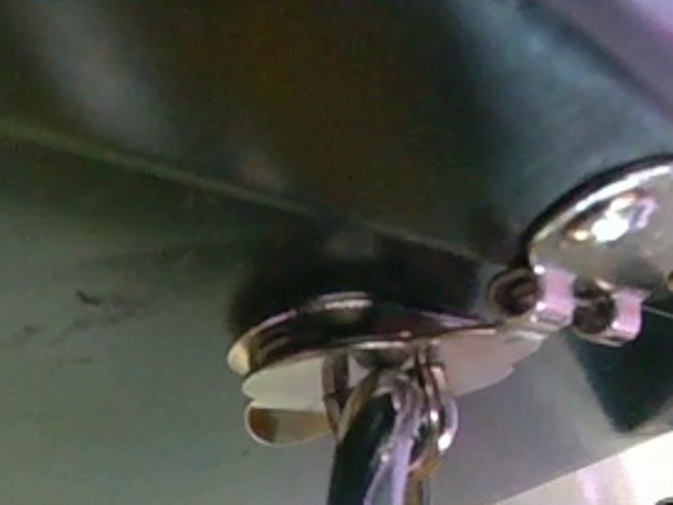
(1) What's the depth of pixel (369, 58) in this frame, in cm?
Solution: It's roughly 5.7 cm from the lens.
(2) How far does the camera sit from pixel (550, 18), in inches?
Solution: The camera is 2.3 in from pixel (550, 18).
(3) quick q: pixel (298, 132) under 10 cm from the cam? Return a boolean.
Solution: true
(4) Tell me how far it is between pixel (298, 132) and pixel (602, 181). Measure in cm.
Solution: Straight line: 2.6 cm.
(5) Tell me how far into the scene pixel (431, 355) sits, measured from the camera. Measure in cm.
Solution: 8.7 cm or so.
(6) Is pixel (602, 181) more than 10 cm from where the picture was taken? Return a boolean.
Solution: false
